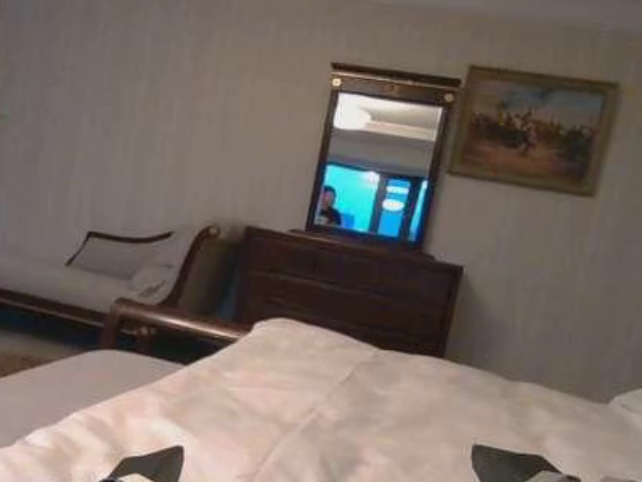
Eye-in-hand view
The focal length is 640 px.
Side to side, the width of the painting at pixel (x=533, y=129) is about 0.76 m.
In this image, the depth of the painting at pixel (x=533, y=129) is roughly 3.39 m.
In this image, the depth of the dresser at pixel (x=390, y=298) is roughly 3.17 m.
